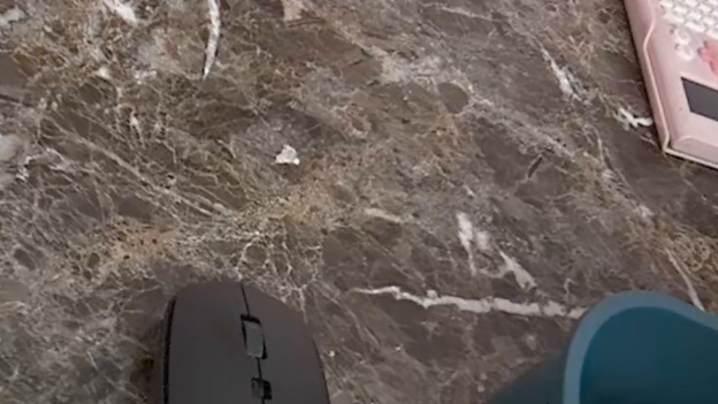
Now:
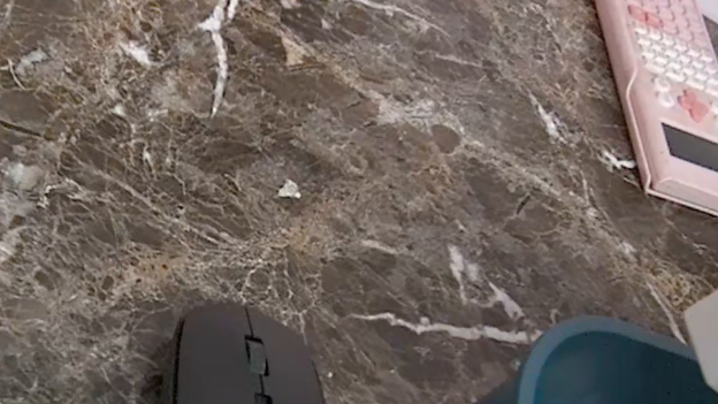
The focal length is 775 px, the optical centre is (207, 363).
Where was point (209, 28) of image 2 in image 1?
out of view
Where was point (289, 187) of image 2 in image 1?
[287, 152]
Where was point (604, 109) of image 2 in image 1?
[620, 64]
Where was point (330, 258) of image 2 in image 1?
[332, 229]
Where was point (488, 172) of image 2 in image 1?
[498, 132]
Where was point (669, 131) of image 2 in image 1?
[689, 86]
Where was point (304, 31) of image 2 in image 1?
out of view
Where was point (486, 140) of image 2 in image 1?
[496, 99]
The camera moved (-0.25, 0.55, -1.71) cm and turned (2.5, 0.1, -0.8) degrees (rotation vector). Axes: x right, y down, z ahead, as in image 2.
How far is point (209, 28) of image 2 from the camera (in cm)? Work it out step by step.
Same point in image 1: out of view, so can't triangulate
Estimated depth ≈ 34.1 cm
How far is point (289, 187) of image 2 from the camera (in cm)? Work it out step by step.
Same point in image 1: (287, 152)
Lens distortion: small, but non-square pixels can throw off triangulation
Estimated depth ≈ 32.4 cm
